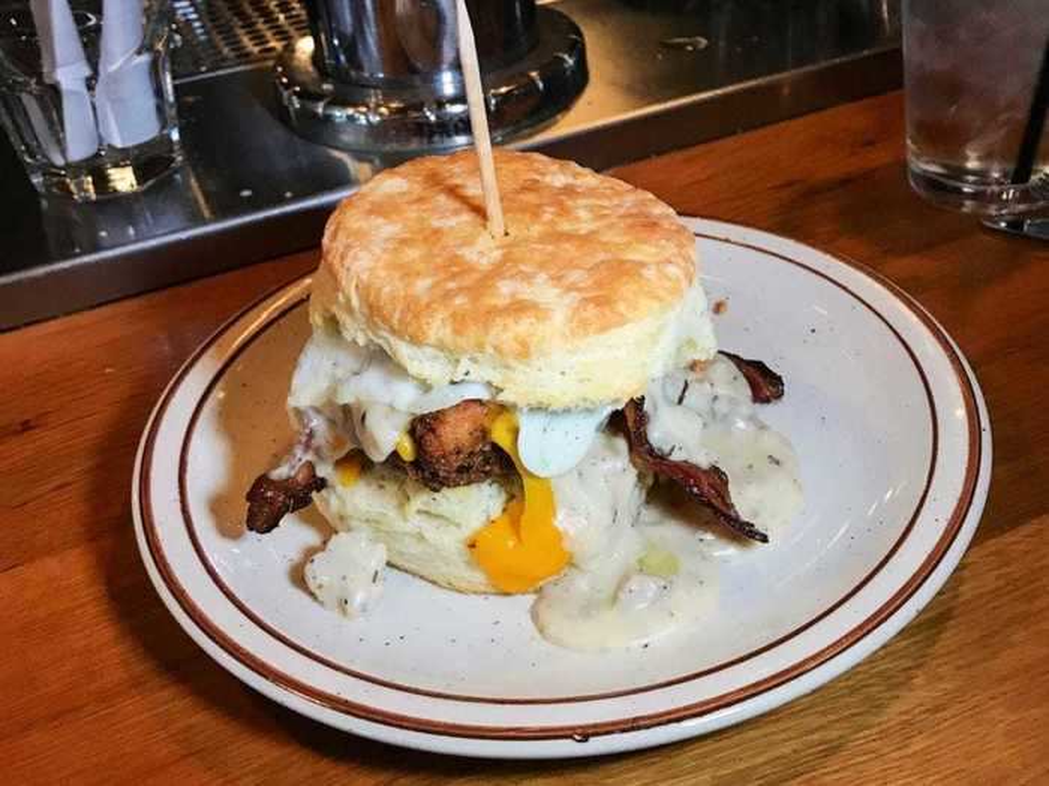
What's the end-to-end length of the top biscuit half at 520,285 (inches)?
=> 4 inches.
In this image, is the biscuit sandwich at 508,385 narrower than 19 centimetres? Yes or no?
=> Yes.
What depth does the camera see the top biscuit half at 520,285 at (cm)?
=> 49 centimetres.
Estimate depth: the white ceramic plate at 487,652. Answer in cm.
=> 50 centimetres.
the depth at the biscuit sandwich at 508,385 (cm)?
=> 49 centimetres.
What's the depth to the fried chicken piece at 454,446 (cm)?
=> 51 centimetres.
